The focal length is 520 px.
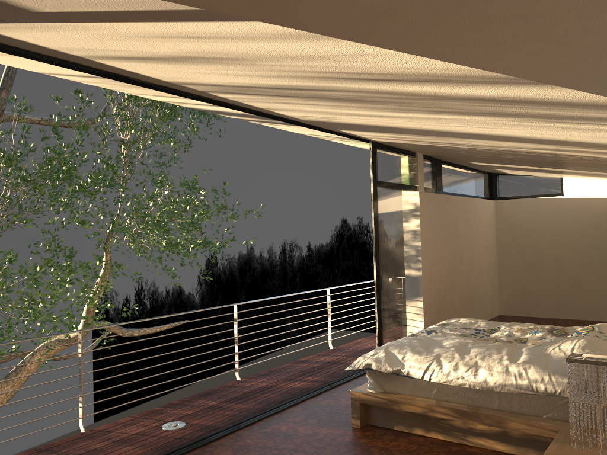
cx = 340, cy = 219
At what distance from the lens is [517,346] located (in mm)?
3866

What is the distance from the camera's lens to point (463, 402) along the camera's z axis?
3554 millimetres

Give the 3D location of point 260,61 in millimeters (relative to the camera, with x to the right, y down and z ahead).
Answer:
(-386, -767, 2547)

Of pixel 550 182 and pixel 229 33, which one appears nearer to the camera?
pixel 229 33

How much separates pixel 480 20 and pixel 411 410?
2.74m

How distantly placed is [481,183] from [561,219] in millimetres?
1383

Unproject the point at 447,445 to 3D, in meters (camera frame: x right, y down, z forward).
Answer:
(0.72, 1.53, 3.55)

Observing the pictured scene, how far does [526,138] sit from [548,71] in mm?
2171

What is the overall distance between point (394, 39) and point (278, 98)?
1656mm

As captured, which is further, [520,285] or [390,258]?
[520,285]

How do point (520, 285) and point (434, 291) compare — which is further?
point (520, 285)

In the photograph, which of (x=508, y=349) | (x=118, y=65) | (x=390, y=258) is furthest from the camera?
(x=390, y=258)

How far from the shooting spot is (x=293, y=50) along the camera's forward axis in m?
2.27

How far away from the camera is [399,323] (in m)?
6.12

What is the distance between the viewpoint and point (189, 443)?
369 cm

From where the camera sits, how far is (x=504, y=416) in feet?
10.9

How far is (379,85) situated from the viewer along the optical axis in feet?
9.21

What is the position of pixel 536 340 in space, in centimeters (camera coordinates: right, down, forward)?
(152, 93, 405)

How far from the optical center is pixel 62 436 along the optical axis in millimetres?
25436

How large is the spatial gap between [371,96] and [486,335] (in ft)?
7.67

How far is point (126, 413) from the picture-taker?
27977mm

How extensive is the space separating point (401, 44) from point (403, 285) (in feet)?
14.7

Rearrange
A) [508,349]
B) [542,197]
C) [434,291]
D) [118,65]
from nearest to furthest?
[118,65]
[508,349]
[434,291]
[542,197]
